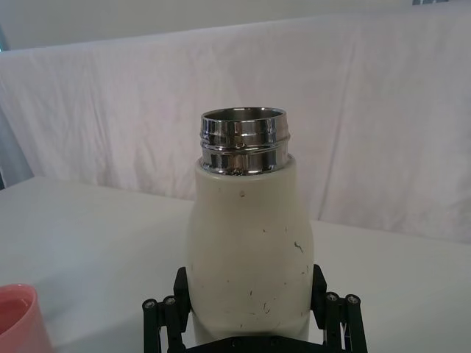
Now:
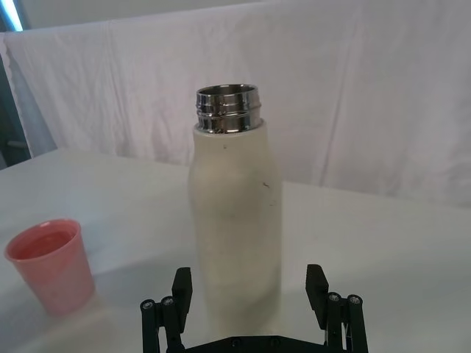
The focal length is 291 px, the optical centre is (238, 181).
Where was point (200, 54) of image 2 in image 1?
[187, 78]
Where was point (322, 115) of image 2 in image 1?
[320, 143]
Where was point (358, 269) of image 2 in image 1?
[374, 331]
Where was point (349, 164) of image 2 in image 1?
[350, 195]
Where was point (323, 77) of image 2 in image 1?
[321, 103]
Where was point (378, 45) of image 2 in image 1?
[380, 69]
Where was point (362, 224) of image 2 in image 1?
[372, 269]
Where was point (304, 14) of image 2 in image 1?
[299, 36]
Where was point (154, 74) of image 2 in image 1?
[137, 98]
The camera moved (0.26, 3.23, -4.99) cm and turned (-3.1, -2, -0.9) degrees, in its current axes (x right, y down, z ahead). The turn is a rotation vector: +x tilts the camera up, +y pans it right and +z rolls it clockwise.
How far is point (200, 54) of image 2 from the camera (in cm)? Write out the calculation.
Match in image 1: (187, 78)
Lens distortion: small
Without the rotation = (187, 78) rotated by (3.1, 2, 0.9) degrees = (198, 60)
Parallax in y = 60 - 54 = 6 px, too small to triangulate
Depth by eye ~ 57.8 cm
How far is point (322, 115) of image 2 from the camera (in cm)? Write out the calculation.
Match in image 1: (320, 143)
Lens distortion: small
Without the rotation = (320, 143) rotated by (3.1, 2, 0.9) degrees = (333, 128)
Parallax in y = 128 - 115 = 13 px
Pixels from centre = 128 - 181 = -53 px
Depth = (focal length * move down - pixels from centre * move ahead) / parallax = (291 * 3.23 - (-53) * (-4.99)) / 13 = (939.93 - 264.47) / 13 = 675.46 / 13 = 52.0 cm
